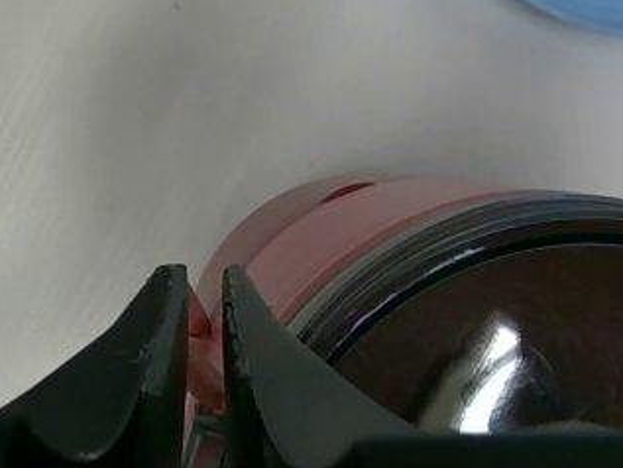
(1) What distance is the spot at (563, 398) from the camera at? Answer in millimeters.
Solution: 170 millimeters
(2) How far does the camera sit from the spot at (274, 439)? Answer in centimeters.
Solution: 7.1 centimeters
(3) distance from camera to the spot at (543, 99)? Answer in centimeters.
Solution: 34.6 centimeters
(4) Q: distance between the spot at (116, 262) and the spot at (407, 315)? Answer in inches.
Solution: 7.5 inches
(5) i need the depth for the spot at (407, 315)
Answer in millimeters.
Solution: 153 millimeters
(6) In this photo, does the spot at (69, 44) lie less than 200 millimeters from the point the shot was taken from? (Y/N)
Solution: N
